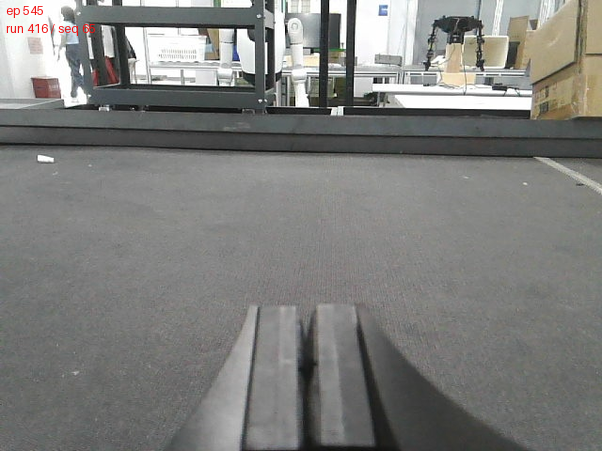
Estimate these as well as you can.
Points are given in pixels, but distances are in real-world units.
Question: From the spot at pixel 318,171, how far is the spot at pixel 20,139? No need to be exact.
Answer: 0.69 meters.

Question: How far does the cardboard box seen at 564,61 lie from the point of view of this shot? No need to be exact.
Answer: 0.94 meters.

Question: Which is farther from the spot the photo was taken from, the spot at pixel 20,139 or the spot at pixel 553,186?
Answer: The spot at pixel 20,139.

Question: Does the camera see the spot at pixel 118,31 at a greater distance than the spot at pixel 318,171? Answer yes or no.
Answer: Yes.

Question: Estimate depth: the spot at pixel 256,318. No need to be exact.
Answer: 0.11 meters.

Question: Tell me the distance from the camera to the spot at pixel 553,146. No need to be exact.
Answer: 0.95 meters.

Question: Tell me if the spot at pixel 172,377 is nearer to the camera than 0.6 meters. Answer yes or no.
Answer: Yes.

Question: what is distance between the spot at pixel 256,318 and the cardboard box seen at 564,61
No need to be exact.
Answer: 1.05 meters.

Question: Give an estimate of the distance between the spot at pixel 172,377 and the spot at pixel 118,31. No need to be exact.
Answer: 1.88 meters.

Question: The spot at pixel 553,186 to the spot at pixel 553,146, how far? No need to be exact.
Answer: 0.23 meters.

